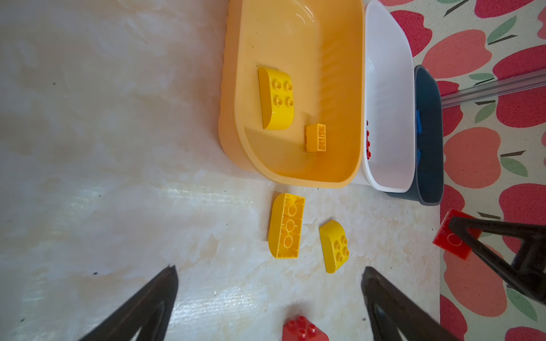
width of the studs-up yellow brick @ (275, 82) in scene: 37 millimeters
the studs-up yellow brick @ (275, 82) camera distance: 201 millimeters
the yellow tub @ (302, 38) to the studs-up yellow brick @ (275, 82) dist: 107 millimeters
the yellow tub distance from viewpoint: 260 millimeters
